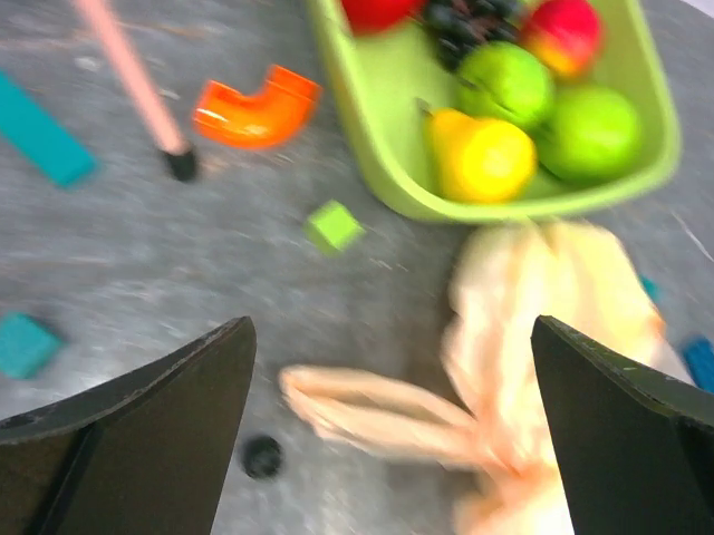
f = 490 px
Prompt: Left or right of the gripper: the plastic bag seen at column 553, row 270?
Response: right

Prompt: Am I closer to the green tub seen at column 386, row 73 or to the green block seen at column 334, row 229?
Response: The green block sits closer.

Prompt: Give me the depth of the plastic bag.
Response: Around 317 mm.

